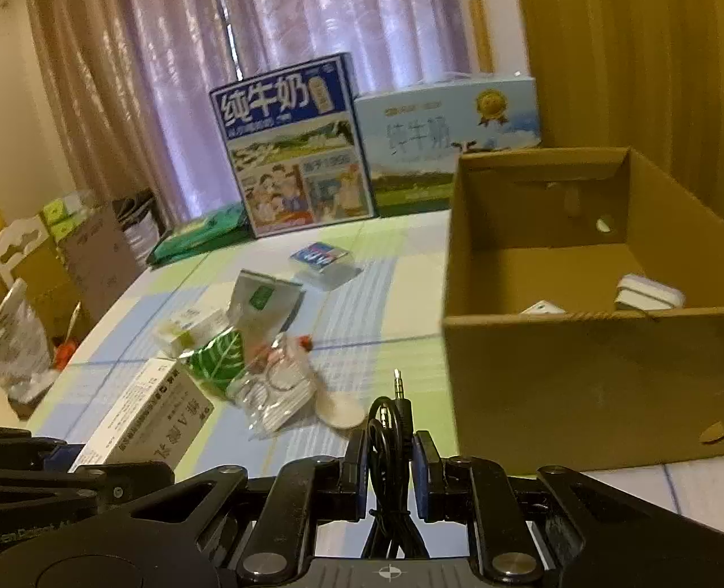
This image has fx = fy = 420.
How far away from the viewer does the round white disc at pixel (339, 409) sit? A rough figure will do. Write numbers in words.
thirty-five centimetres

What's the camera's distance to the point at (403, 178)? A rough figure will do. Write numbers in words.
sixty-six centimetres

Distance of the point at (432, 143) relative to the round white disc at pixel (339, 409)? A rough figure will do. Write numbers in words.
forty-four centimetres

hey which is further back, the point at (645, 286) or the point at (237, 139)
the point at (237, 139)

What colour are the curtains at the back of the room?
Light purple and brownish-beige

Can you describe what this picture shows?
A robot gripper is over a table with a checked cloth, where an open cardboard box, two milk cartons and various small packages are set out near a curtained window.

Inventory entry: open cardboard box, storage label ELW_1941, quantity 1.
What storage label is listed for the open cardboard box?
The storage label listed is ELW_1941.

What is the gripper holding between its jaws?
A bundled black cable with a metal plug is between the gripper's jaws.

